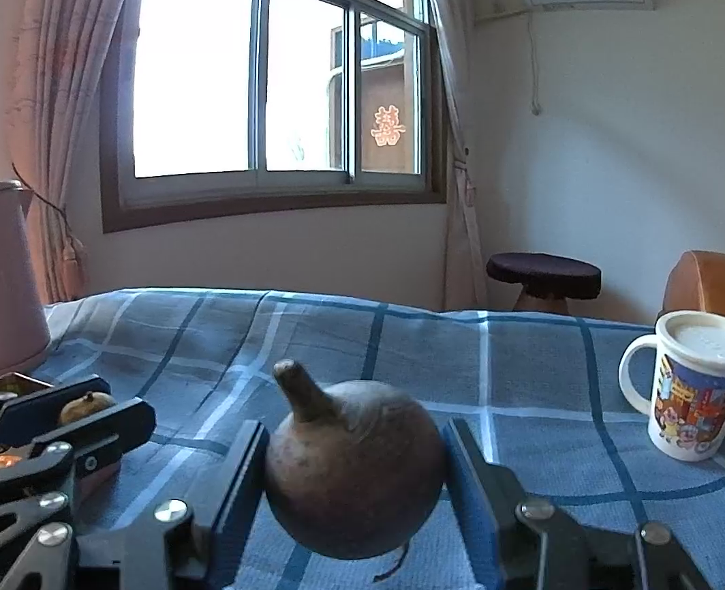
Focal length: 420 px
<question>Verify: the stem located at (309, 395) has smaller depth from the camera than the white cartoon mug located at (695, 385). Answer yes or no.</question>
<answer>yes</answer>
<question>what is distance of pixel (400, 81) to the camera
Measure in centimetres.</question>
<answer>roughly 214.1 cm</answer>
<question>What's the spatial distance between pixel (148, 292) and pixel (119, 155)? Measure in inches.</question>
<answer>roughly 33.5 in</answer>
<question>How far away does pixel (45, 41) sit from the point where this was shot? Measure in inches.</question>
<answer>roughly 27.2 in</answer>
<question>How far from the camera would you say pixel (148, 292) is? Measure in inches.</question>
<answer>roughly 18.6 in</answer>
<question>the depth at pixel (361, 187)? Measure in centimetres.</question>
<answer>roughly 192.1 cm</answer>
